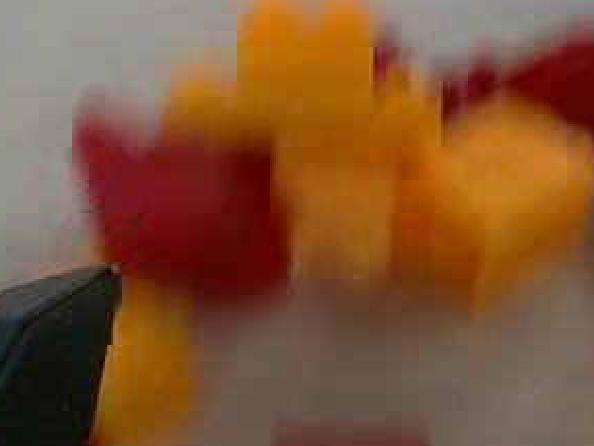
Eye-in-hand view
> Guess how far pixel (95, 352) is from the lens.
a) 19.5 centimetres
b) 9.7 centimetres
b
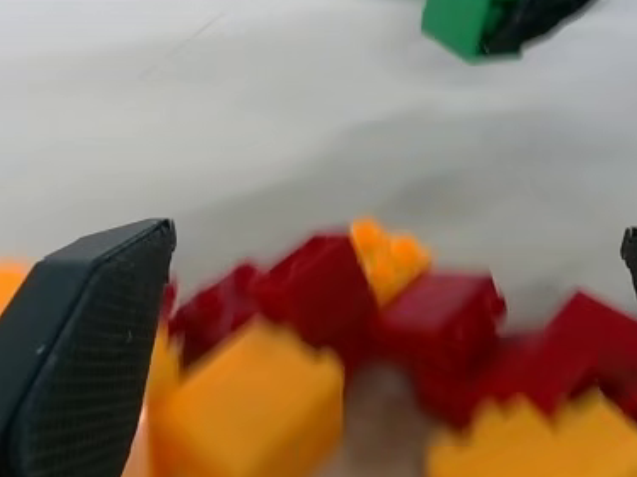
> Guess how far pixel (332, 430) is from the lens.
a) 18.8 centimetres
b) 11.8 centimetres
a
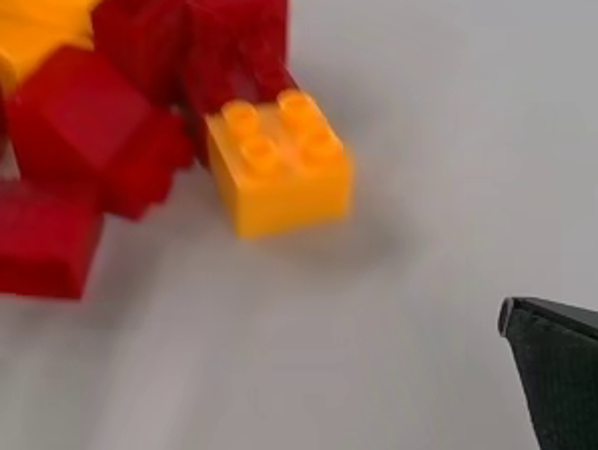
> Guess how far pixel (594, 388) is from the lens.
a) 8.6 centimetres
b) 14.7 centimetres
a
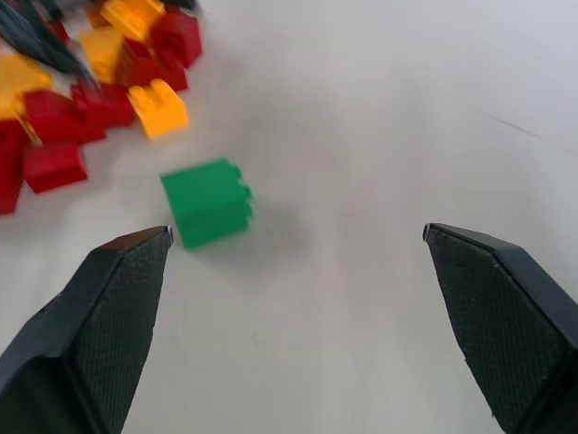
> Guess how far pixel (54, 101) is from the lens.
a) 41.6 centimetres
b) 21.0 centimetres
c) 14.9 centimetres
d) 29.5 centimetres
b
